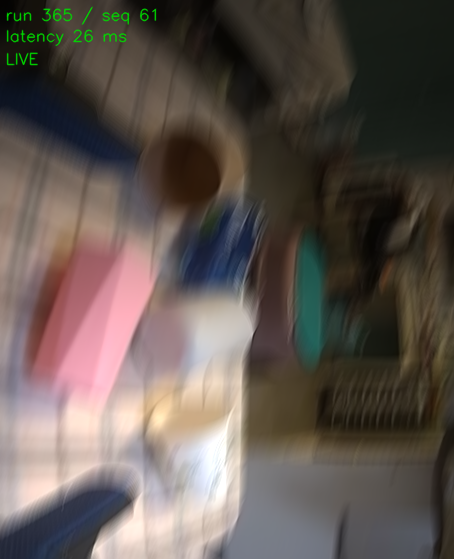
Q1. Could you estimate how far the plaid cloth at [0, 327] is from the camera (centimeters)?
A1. 20 centimeters

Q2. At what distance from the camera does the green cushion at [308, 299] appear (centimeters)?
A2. 88 centimeters

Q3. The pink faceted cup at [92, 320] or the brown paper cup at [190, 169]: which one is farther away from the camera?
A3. The brown paper cup

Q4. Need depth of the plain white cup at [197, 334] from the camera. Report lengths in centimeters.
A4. 29 centimeters

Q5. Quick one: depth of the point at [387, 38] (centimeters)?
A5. 257 centimeters

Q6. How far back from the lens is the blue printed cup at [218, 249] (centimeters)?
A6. 35 centimeters

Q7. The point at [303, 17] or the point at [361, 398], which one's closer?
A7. The point at [303, 17]

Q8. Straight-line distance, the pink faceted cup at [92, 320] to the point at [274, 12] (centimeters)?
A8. 154 centimeters

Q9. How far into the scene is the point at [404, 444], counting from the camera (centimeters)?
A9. 168 centimeters

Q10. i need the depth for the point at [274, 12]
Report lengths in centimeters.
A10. 122 centimeters

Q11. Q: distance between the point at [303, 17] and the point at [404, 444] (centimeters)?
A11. 215 centimeters

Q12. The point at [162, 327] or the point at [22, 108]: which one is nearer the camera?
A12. The point at [22, 108]

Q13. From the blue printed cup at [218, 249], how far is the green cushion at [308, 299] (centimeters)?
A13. 57 centimeters

